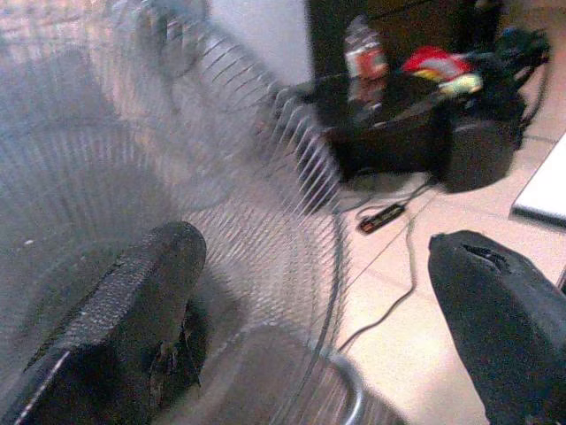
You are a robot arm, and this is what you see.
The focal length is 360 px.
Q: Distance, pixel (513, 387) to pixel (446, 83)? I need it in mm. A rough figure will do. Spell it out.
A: one thousand three hundred eighteen millimetres
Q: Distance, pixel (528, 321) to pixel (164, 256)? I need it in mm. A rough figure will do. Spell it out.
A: sixty-nine millimetres
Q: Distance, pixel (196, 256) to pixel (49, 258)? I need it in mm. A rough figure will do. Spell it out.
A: two hundred fourteen millimetres
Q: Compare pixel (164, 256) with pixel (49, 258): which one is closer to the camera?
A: pixel (164, 256)
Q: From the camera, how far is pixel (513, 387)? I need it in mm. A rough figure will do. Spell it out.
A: sixty-six millimetres
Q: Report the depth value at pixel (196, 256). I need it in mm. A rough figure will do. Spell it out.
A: ninety-five millimetres
